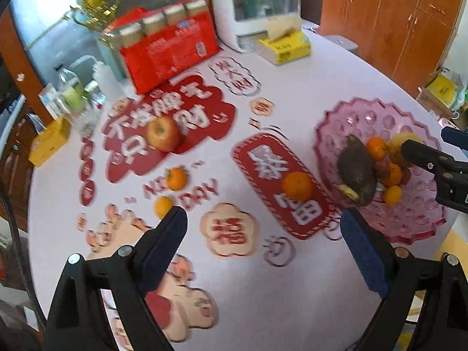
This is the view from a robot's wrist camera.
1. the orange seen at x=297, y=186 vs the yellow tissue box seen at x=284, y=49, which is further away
yellow tissue box
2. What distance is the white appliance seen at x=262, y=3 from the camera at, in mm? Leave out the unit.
478
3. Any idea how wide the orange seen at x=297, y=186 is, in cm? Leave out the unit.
4.9
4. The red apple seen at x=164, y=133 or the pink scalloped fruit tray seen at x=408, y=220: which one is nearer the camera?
pink scalloped fruit tray
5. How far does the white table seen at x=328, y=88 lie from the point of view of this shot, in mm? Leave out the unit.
474
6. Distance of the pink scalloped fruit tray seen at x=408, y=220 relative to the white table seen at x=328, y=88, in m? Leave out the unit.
0.356
